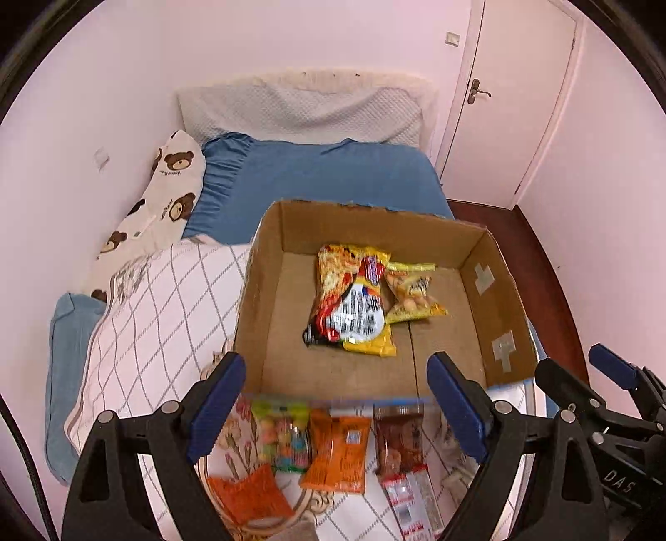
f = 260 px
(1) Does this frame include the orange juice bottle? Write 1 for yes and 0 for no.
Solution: 0
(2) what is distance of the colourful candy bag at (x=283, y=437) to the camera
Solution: Approximately 0.26 meters.
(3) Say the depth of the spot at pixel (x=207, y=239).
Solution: Looks like 0.52 meters.
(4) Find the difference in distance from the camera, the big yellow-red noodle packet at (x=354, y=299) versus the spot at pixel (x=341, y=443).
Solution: My estimate is 0.07 meters.
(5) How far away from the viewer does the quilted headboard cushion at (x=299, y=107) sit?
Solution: It's about 1.21 meters away.
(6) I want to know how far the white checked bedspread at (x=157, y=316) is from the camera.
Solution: The camera is 0.34 meters from the white checked bedspread at (x=157, y=316).
